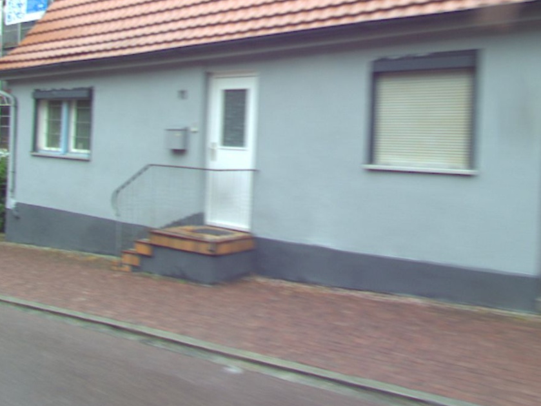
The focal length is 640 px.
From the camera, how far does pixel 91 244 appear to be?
34.8 feet

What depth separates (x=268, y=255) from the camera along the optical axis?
7976 mm

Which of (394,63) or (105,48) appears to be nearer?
(394,63)

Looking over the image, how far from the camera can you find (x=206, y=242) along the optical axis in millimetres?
7714

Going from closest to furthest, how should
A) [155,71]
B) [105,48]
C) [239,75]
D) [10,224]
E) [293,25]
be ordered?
1. [293,25]
2. [239,75]
3. [155,71]
4. [105,48]
5. [10,224]

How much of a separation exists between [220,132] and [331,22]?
2375 millimetres

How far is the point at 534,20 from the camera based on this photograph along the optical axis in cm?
571

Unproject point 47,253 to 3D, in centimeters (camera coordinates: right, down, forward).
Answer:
(-373, 82, 1092)

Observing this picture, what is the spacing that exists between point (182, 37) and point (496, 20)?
457 centimetres

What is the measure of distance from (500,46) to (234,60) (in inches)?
140

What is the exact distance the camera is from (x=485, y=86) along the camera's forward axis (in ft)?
19.8

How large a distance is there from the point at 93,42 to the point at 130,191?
277 centimetres

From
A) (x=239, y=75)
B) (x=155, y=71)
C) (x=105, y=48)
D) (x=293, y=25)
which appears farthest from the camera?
(x=105, y=48)

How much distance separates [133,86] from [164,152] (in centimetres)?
130

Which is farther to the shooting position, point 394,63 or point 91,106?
point 91,106

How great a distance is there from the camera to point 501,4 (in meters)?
5.63

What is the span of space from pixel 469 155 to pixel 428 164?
464 millimetres

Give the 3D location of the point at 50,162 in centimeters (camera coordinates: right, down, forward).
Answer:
(-388, -69, 1146)

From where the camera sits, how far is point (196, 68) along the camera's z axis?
878 centimetres

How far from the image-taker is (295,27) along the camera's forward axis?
740 centimetres

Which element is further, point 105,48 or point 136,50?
point 105,48

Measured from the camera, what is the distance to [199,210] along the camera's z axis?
891cm

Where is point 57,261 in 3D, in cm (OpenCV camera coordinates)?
(-333, 87, 1022)
